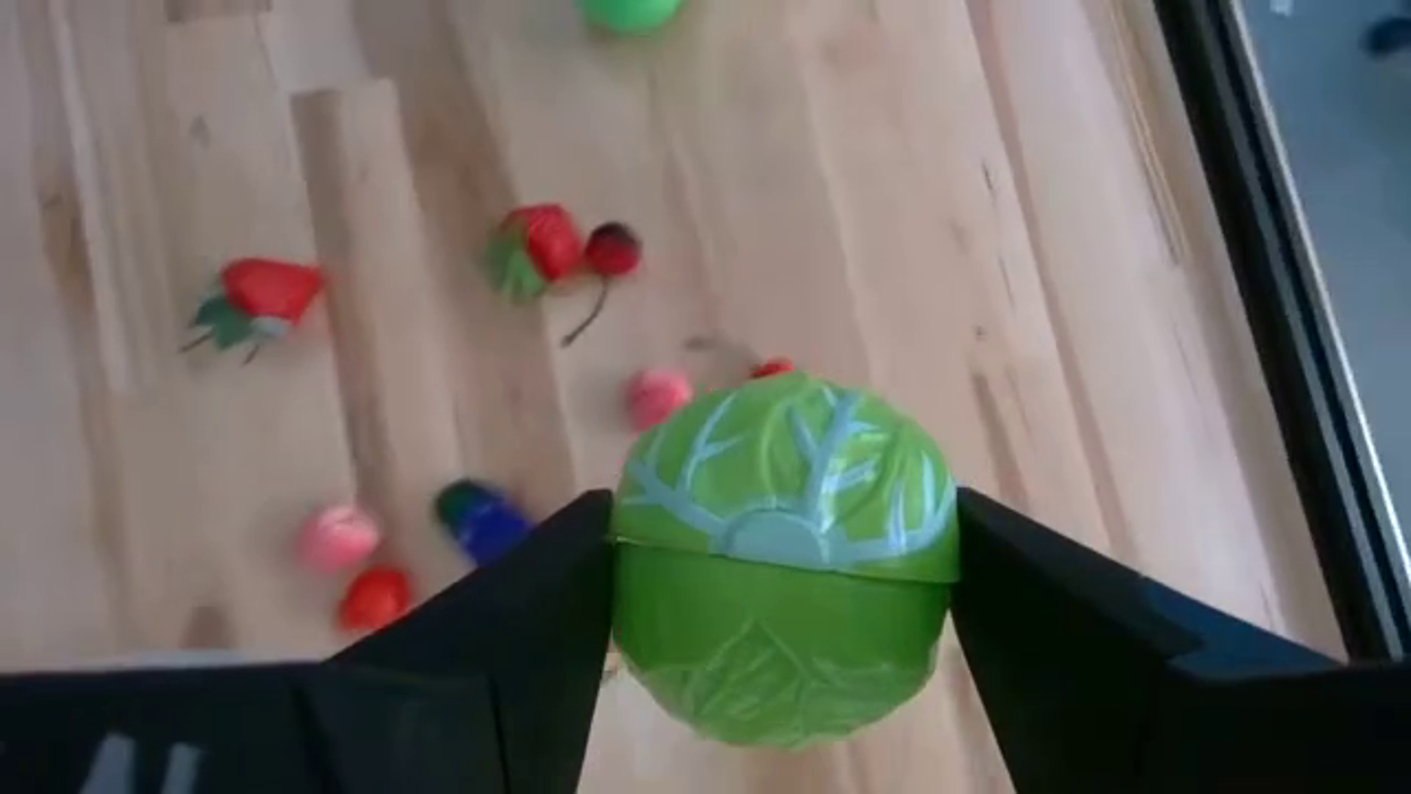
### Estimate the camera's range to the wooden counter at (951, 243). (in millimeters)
323 mm.

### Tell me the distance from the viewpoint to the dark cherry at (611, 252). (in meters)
0.294 m.

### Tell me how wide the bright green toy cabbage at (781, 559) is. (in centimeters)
4.4 cm.

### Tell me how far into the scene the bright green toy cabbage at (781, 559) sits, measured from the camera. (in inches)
3.3 in.

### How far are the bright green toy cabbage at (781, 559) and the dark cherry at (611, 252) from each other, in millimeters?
231 mm.

